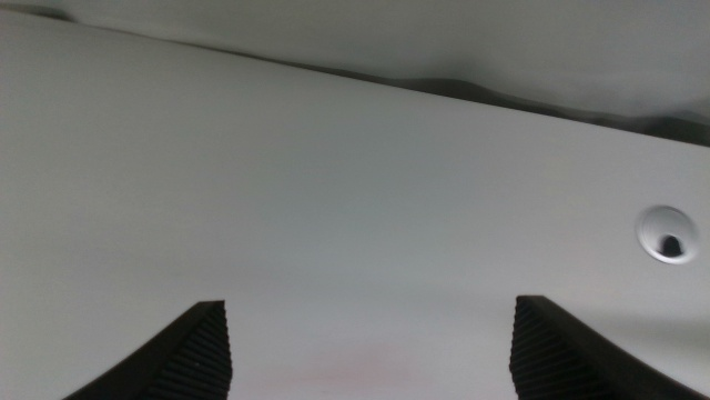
The round grey grommet @ (667, 231) measures 5.7 centimeters across.
The camera sees the round grey grommet @ (667, 231) at a depth of 46.4 centimeters.
